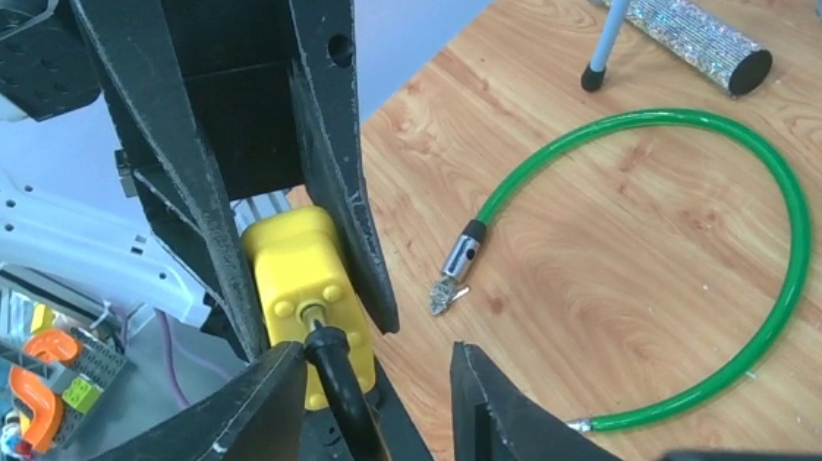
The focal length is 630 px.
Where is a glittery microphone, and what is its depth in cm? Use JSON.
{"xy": [692, 32], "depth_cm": 51.0}
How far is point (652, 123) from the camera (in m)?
0.53
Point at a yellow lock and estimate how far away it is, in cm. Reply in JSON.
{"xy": [286, 240], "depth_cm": 17.0}
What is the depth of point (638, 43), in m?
0.59
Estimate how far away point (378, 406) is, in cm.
55.3
